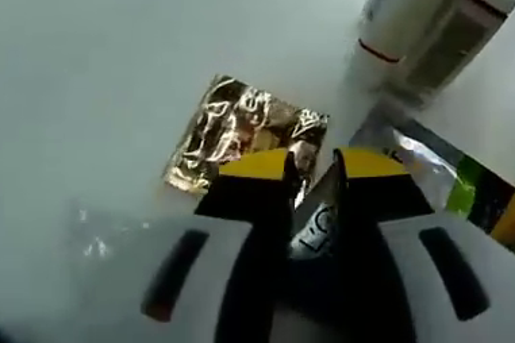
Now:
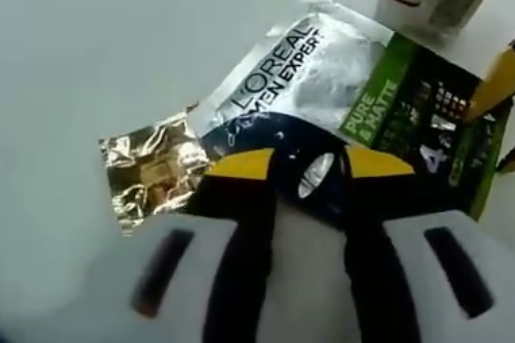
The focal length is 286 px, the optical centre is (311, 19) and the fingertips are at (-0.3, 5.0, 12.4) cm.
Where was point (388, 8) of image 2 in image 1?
[363, 61]
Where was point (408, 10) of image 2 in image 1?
[385, 65]
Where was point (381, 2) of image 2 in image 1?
[356, 53]
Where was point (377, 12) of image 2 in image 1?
[351, 64]
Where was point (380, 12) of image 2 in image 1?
[354, 64]
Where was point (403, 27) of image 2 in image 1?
[378, 83]
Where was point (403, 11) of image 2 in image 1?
[379, 66]
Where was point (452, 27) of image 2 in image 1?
[432, 87]
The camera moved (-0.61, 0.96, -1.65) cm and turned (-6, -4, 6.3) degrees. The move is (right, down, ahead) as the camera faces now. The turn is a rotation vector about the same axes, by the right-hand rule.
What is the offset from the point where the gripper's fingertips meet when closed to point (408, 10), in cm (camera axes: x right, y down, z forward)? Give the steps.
Match in image 1: (385, 65)
Lens distortion: too large to triangulate
Depth ≈ 15.6 cm
Right of the camera ≈ 5.6 cm
Down from the camera ≈ -0.5 cm
Offset = (right, down, depth) - fingertips = (5.6, -0.5, 15.6) - (-0.3, 5.0, 12.4) = (5.9, -5.5, 3.2) cm
Between the fingers? no
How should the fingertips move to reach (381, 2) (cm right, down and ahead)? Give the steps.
Match in image 1: (356, 53)
Lens distortion: too large to triangulate
Depth ≈ 16.4 cm
Right of the camera = (x - centre x) · depth / focal length = (381 - 311) · 16.4 / 286 = 4.0 cm
Down from the camera = (y - centre y) · depth / focal length = (2 - 19) · 16.4 / 286 = -1.0 cm
Offset = (right, down, depth) - fingertips = (4.0, -1.0, 16.4) - (-0.3, 5.0, 12.4) = (4.3, -6.0, 4.0) cm
Between the fingers? no
